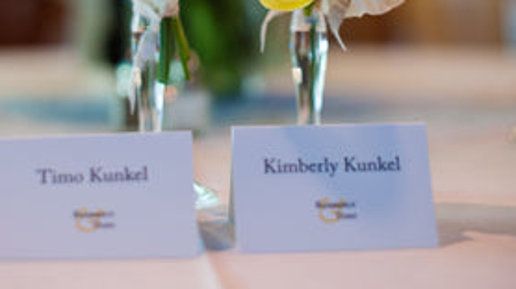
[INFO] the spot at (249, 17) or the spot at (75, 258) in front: The spot at (75, 258)
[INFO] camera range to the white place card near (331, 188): 70.9 centimeters
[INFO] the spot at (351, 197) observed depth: 71.0 centimeters
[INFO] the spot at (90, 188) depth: 69.4 centimeters
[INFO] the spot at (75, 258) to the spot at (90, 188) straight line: 3.0 centimeters
